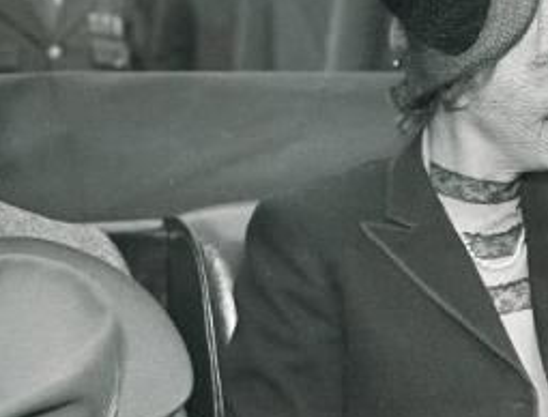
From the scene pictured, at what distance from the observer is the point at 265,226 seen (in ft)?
9.27

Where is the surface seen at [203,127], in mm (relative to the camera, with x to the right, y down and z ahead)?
(-139, -158, 3421)

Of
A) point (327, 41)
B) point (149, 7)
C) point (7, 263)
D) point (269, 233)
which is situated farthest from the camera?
point (149, 7)

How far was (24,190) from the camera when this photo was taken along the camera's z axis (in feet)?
10.7

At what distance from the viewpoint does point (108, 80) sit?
11.2 ft

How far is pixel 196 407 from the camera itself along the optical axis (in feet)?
9.72

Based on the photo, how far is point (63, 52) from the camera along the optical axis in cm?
480

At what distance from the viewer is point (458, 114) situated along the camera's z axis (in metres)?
2.88

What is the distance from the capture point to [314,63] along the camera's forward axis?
18.8 ft

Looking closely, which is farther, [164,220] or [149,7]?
[149,7]

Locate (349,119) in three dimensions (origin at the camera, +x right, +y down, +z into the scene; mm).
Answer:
(150, -178, 3504)

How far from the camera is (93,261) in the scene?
2454 mm

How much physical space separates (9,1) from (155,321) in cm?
249

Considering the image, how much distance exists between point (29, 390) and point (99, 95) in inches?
50.0

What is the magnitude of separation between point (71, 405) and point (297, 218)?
69 cm

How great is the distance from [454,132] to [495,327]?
0.34 metres

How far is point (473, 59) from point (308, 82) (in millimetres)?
748

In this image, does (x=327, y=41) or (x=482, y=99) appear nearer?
(x=482, y=99)

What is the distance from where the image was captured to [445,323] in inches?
111

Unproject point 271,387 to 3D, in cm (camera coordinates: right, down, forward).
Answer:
(0, 28, 272)

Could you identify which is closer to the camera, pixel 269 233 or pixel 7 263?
pixel 7 263

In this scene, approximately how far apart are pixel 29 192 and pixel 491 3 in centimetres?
98

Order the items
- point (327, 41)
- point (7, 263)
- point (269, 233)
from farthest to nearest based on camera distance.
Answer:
1. point (327, 41)
2. point (269, 233)
3. point (7, 263)
